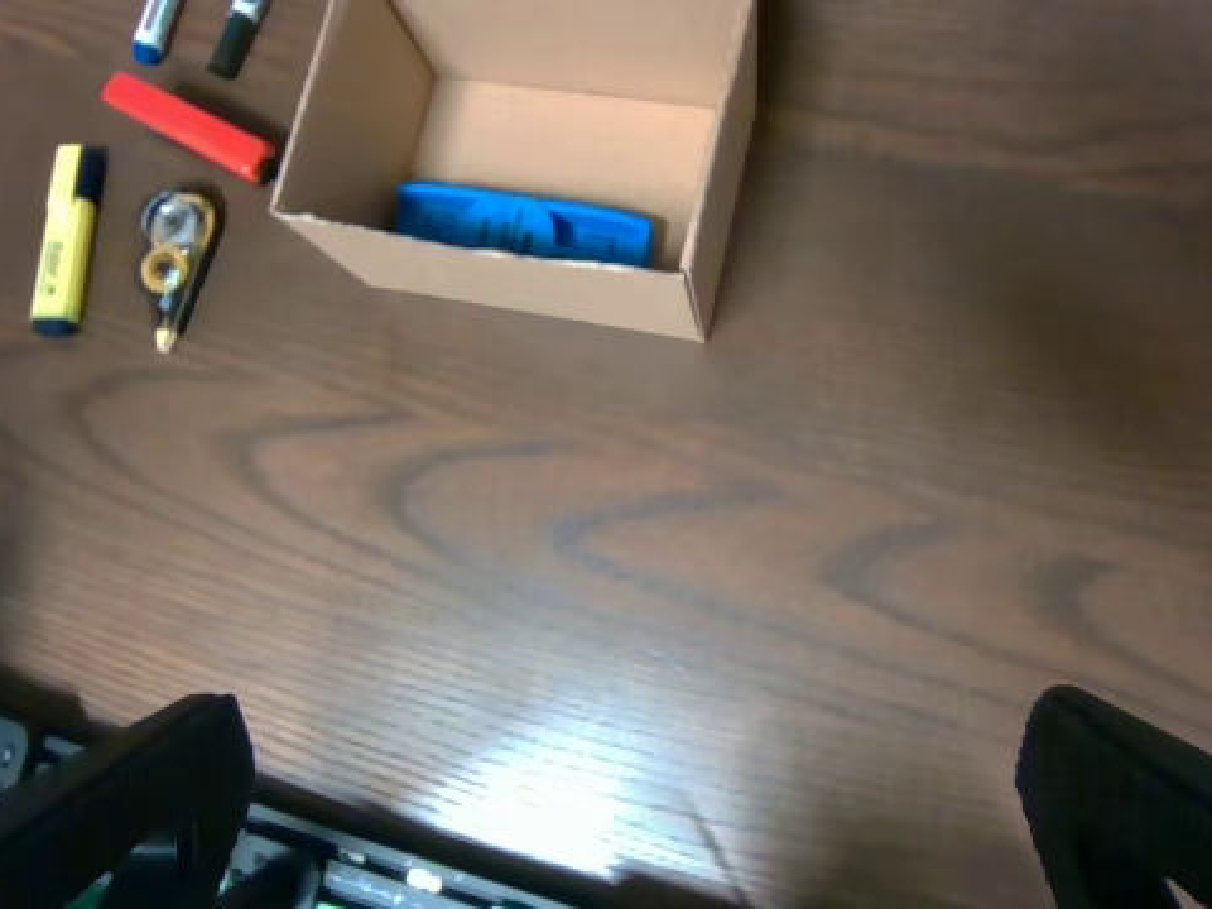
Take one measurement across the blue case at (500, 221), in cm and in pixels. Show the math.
Actual size ≈ 13.9 cm
Edges: (400, 208), (655, 242)
Apparent size = √((655 − 400)² + (242 − 208)²) = 257 px
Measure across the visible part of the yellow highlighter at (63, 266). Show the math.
Actual size ≈ 11.5 cm
Edges: (52, 337), (82, 147)
Apparent size = √((82 − 52)² + (337 − 147)²) = 192 px
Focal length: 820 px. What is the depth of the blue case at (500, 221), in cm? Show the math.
Distance = focal length × actual size / apparent size = 820 × 13.9 / 257 = 44.4 cm
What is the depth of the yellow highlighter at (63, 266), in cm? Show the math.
Distance = focal length × actual size / apparent size = 820 × 11.5 / 192 = 49.1 cm
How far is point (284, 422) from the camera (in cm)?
45.1
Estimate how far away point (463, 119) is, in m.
0.463
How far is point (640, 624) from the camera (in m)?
0.404
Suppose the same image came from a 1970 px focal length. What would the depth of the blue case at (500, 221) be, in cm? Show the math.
Distance = focal length × actual size / apparent size = 1970 × 13.9 / 257 = 106.5 cm
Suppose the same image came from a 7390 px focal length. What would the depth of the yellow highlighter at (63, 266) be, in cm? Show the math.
Distance = focal length × actual size / apparent size = 7390 × 11.5 / 192 = 442.6 cm
